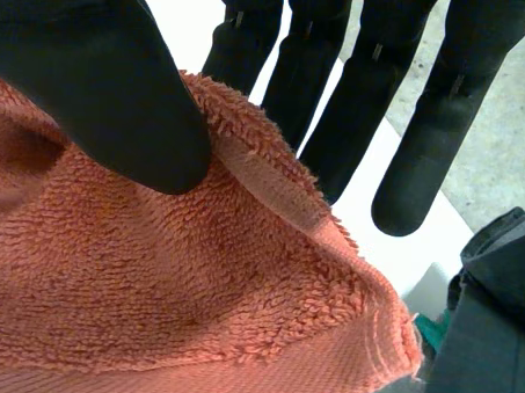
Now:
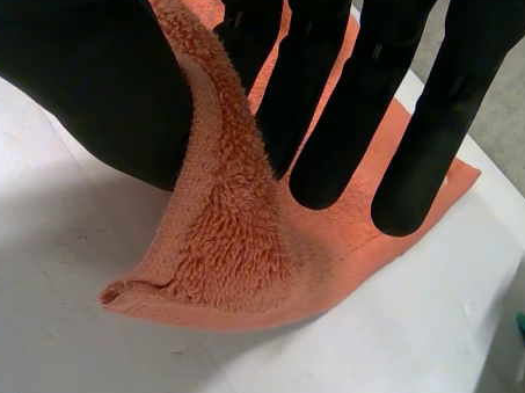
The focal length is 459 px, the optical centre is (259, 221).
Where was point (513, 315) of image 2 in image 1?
[413, 313]
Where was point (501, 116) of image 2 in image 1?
hidden
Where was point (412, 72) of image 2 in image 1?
hidden
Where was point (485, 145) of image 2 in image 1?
hidden
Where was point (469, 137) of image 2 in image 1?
hidden
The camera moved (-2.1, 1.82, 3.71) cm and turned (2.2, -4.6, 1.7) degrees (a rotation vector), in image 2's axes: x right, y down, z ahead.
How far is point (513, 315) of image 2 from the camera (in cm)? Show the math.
In image 1: (413, 313)
Lens distortion: small
Without the rotation = (413, 313) rotated by (-2.2, 4.6, -1.7) degrees = (460, 329)
Parallax in x = 460 - 513 = -53 px
Pixels from centre = 460 - 259 = 201 px
Depth = (focal length * move right - pixels from centre * move ahead) / parallax = (459 * (-2.1) - 201 * 3.71) / (-53) = (-963.9 - 745.71) / (-53) = -1709.61 / (-53) = 32.3 cm
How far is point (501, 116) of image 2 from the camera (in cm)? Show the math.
In image 1: hidden, so can't triangulate
Estimated depth: about 56.2 cm
